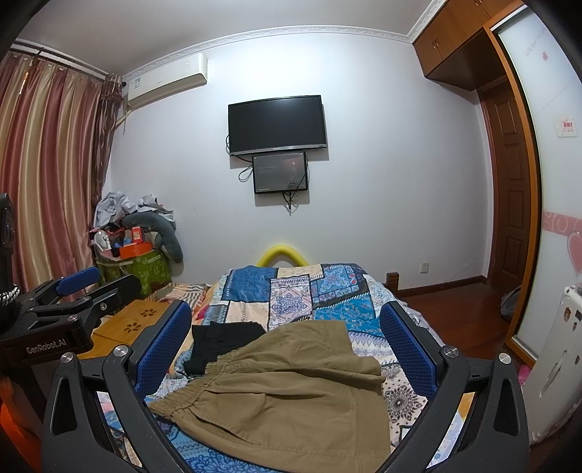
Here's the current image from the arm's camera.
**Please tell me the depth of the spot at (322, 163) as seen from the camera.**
1.61 meters

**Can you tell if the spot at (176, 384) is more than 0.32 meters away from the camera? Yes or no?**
Yes

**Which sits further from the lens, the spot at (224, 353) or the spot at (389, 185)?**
The spot at (389, 185)

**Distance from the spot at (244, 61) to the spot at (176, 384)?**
2.17 meters

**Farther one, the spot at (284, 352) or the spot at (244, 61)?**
The spot at (244, 61)

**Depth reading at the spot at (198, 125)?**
1.61 meters

